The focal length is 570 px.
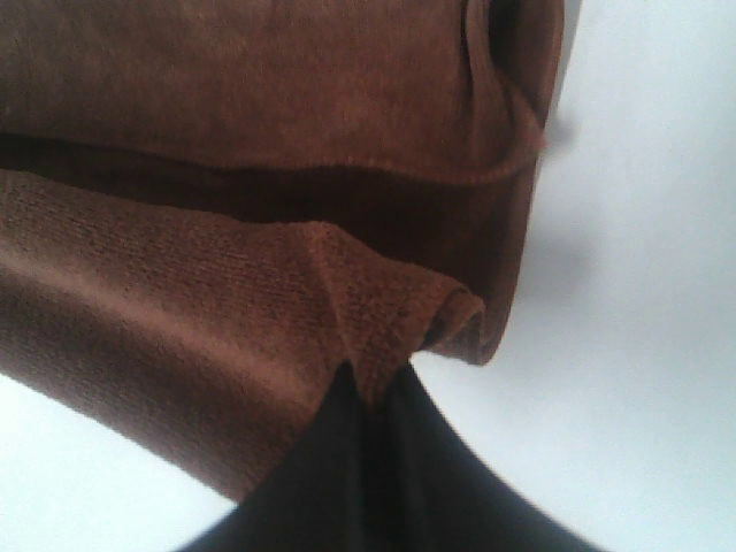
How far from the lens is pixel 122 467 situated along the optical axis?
0.255 meters

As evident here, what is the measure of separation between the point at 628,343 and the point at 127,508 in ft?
0.717

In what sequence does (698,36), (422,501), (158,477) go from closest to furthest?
(422,501), (698,36), (158,477)

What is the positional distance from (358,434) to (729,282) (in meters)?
0.121

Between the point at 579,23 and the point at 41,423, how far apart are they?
0.281 meters

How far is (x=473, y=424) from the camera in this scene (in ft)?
0.620

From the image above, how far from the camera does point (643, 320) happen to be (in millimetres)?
165

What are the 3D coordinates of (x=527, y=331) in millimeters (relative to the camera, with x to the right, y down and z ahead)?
(49, 23, 179)

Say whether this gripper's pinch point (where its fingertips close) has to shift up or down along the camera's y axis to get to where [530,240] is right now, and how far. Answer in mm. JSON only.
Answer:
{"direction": "up", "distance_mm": 36}

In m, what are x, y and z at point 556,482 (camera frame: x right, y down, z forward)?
(0.058, 0.070, 0.179)

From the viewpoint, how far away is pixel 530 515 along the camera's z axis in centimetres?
6.7

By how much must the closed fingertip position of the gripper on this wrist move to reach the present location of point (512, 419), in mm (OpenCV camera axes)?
(45, 20, 63)

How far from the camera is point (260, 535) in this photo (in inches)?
2.49

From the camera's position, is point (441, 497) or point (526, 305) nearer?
point (441, 497)

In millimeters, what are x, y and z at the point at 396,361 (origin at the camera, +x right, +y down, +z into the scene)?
(5, 20, 108)

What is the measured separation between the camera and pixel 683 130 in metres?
0.158

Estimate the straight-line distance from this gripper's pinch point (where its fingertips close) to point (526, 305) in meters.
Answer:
0.078

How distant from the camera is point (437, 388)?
0.193 meters

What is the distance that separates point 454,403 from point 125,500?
161 millimetres

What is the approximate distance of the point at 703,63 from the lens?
155 millimetres

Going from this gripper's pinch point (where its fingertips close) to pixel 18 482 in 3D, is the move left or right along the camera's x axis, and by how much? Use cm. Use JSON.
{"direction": "left", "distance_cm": 17.1}

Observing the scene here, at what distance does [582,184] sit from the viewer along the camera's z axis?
17.0cm

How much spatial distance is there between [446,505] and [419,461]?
0.011 metres

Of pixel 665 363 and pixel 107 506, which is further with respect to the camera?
pixel 107 506

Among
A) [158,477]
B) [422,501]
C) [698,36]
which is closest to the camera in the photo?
[422,501]

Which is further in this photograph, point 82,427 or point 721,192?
point 82,427

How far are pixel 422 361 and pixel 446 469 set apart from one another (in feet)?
0.387
